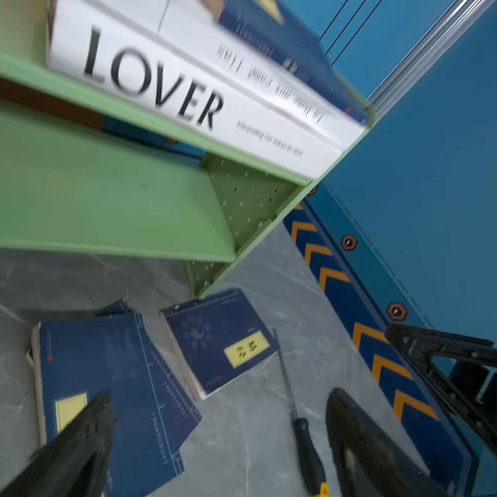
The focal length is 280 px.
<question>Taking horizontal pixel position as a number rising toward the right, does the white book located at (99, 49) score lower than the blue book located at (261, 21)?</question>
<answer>Yes.</answer>
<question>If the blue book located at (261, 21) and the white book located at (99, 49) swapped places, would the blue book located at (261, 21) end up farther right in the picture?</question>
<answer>No.</answer>
